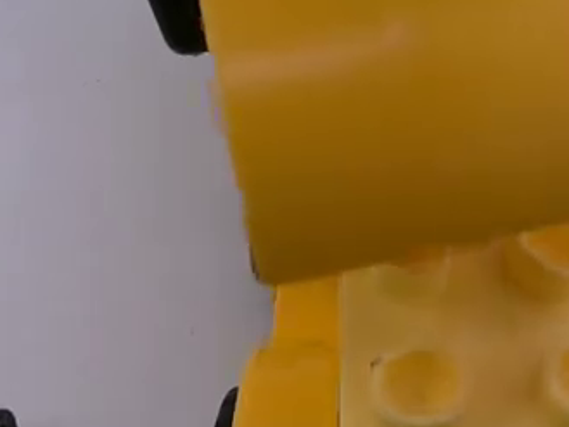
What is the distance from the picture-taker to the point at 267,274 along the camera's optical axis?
0.185 ft

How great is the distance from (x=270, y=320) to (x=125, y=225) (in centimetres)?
3.6

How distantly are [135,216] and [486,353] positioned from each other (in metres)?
0.086

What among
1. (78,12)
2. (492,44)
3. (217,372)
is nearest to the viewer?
(492,44)

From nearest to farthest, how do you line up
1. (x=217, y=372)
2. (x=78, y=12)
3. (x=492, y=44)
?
(x=492, y=44) < (x=217, y=372) < (x=78, y=12)

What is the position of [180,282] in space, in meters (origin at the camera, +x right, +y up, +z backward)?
(-0.018, -0.012, -0.124)

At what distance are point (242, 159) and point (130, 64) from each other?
0.125m

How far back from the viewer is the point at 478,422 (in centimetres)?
6.0

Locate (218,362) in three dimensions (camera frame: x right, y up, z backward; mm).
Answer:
(-11, -24, -114)

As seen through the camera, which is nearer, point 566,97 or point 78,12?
point 566,97

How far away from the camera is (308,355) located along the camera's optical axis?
6.9 cm

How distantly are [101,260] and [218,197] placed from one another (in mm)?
25

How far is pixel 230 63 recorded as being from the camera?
1.97 inches

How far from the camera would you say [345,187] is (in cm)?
5.2

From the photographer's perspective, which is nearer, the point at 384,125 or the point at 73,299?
the point at 384,125

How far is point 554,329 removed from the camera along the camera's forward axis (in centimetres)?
6.5

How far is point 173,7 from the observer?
7.2 centimetres

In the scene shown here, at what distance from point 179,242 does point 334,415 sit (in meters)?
0.073

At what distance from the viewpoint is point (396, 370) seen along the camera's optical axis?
0.062 metres

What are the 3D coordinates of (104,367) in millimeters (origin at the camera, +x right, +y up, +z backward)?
(-29, -25, -115)

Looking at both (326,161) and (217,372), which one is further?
(217,372)

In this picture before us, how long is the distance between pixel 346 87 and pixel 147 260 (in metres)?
0.086

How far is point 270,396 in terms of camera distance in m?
0.065
